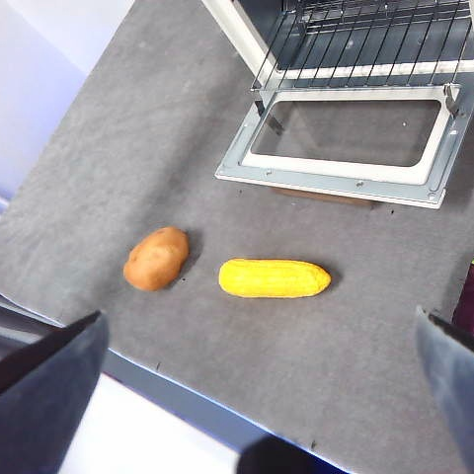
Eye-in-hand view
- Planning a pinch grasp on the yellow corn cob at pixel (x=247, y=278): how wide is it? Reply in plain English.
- My estimate is 39 mm.
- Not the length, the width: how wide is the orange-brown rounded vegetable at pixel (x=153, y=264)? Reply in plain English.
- Around 63 mm, I'd say.
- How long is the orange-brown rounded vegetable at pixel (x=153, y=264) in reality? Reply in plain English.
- Around 90 mm, longest side.
